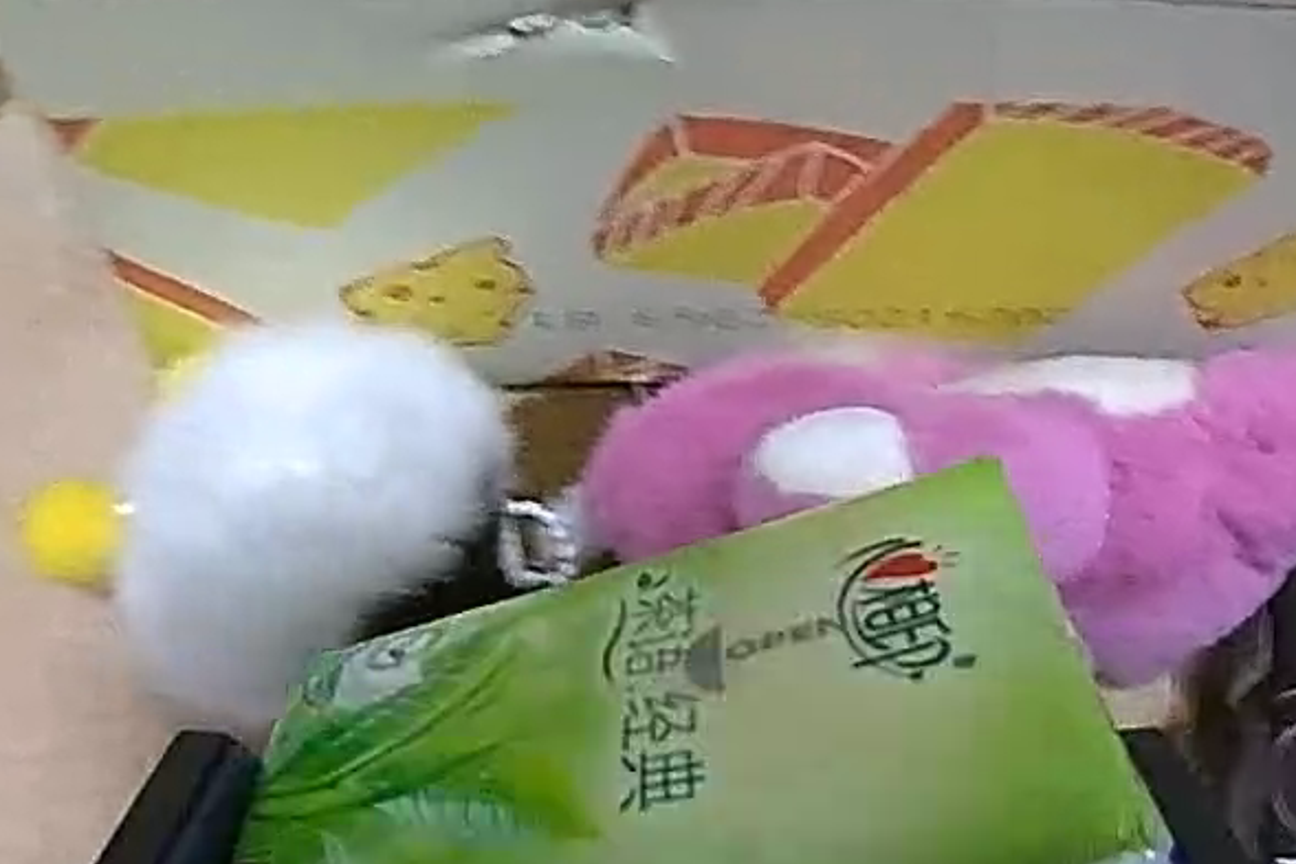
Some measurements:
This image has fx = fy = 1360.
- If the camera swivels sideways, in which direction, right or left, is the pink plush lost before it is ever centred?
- left
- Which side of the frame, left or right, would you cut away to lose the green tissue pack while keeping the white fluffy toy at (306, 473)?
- right
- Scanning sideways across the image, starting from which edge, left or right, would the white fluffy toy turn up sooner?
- left
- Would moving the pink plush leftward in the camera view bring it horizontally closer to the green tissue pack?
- yes
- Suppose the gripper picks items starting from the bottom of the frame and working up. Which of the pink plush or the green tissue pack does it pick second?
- the pink plush
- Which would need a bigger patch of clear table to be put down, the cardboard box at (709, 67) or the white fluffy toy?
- the cardboard box
